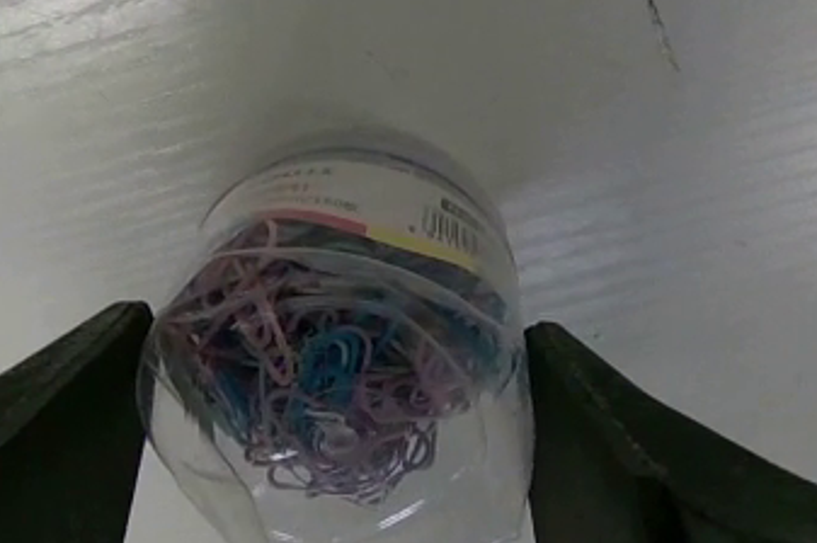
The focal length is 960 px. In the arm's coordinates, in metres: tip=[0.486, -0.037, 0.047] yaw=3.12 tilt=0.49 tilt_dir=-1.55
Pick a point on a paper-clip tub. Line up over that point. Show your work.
Paper-clip tub: at (335, 389)
Going straight down, the gripper lands at: (332, 333)
Offset right in the picture ≈ 0.002 m
Offset up in the picture ≈ 0.002 m
Picture right, in the arm's axes = (cos(yaw), sin(yaw)) = (cos(3.12), sin(3.12)) = (-1.000, 0.022)
Picture up, in the arm's axes = (-sin(yaw), cos(yaw)) = (-0.022, -1.000)
Move = offset right × picture right + offset up × picture up = 0.002 × (-1.000, 0.022) + 0.002 × (-0.022, -1.000) = (-0.002, -0.002) m
Goal = tip + move = (0.486, -0.037) + (-0.002, -0.002) = (0.484, -0.039) m
Distance to move = √((-0.002)² + (-0.002)²) = 0.003 m
Lined up already (within 0.02 m)? 0.003 < 0.02, so yes
